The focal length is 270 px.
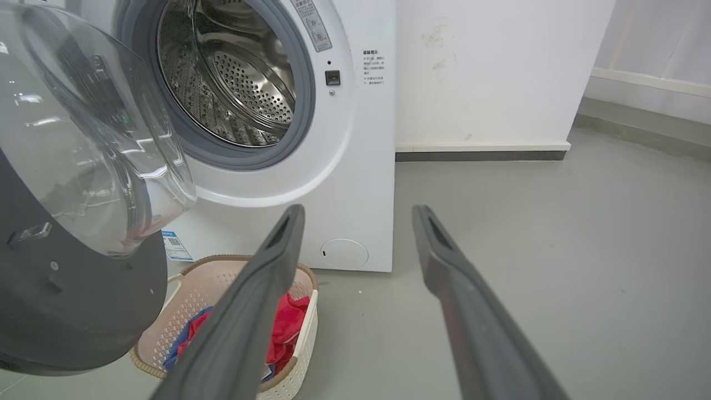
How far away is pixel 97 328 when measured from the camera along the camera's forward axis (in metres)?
0.210

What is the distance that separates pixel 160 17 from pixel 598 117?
5.280 ft

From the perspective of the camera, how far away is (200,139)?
563 mm

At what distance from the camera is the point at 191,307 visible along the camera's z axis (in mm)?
574

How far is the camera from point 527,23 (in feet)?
2.643

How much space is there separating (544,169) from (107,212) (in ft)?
4.062

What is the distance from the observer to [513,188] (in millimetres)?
948

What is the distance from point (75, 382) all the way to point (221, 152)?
569mm

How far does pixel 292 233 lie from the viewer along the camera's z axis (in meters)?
0.094

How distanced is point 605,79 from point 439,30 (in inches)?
41.21

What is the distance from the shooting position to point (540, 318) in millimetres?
580

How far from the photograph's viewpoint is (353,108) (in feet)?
1.418

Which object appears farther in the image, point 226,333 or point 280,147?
point 280,147

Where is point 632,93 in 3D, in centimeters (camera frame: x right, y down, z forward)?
(133.9, -49.9, 123.1)

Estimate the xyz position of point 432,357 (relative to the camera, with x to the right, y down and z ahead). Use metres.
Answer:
(0.162, 0.320, 0.541)

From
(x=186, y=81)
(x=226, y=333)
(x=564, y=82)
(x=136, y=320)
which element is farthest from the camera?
(x=564, y=82)

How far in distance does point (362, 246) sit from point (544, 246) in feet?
1.679

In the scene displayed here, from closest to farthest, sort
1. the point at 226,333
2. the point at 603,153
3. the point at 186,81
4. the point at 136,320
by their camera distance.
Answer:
the point at 226,333
the point at 136,320
the point at 186,81
the point at 603,153

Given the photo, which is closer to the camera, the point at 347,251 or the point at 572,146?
the point at 347,251

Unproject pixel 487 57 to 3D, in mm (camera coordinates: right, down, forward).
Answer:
(440, -457, 877)

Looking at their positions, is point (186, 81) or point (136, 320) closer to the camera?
point (136, 320)

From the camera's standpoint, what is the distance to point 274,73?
0.787 m

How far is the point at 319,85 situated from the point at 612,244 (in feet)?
2.833
